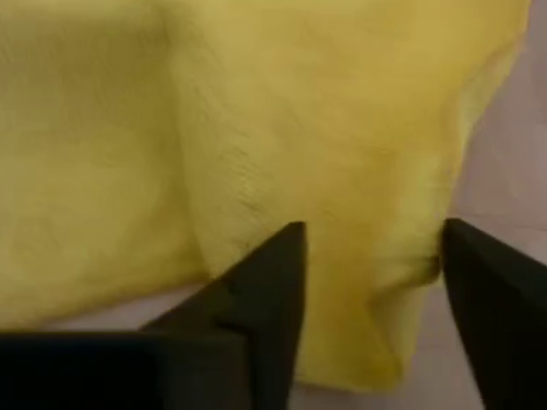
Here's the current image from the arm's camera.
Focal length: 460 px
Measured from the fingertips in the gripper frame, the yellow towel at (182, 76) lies 5.5 centimetres left, 3.2 centimetres up and 4.1 centimetres forward.
